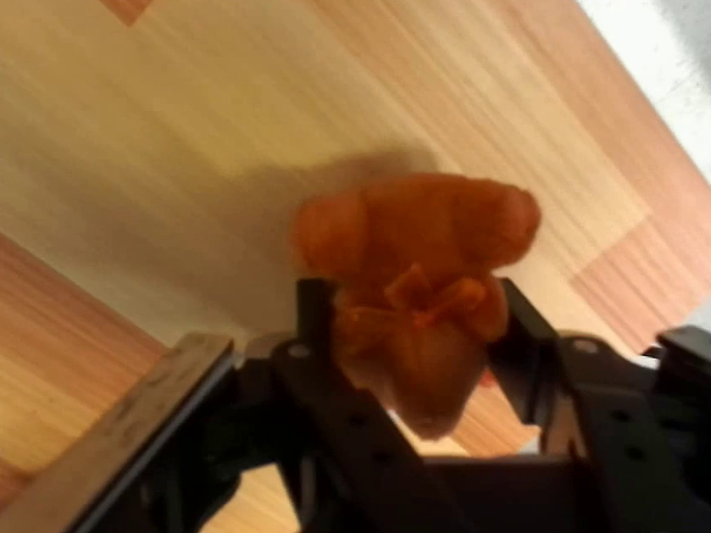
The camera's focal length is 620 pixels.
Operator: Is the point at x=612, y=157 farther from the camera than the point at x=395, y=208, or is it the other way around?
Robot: the point at x=612, y=157
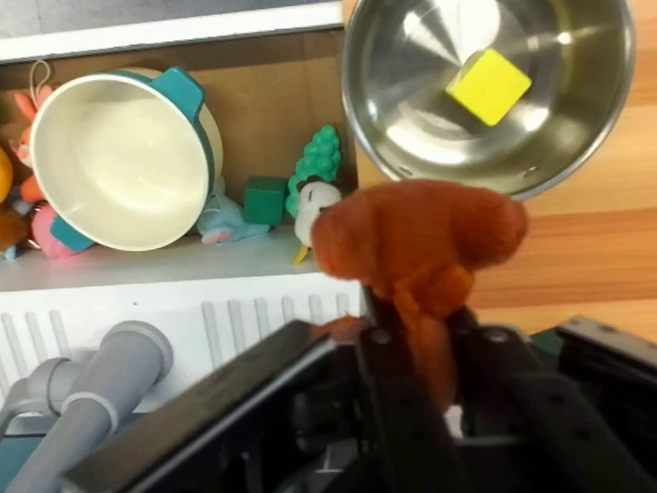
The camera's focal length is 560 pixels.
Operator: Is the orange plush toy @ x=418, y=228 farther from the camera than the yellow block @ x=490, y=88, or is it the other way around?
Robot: the yellow block
